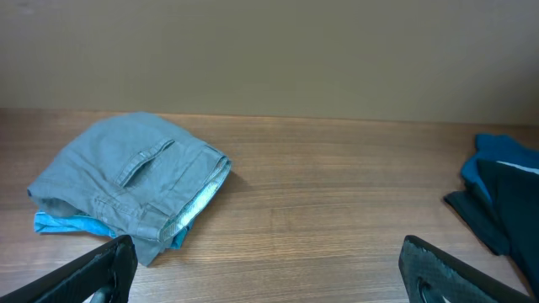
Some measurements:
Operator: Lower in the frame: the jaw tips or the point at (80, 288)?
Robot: the point at (80, 288)
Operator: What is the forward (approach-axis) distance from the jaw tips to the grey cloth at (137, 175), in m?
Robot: 0.335 meters
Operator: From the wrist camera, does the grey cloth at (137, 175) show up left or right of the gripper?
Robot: left
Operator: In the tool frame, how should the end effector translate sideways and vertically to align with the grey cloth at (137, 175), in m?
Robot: 0.230 meters to the left; 0.172 meters down
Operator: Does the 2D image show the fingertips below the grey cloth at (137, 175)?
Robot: yes
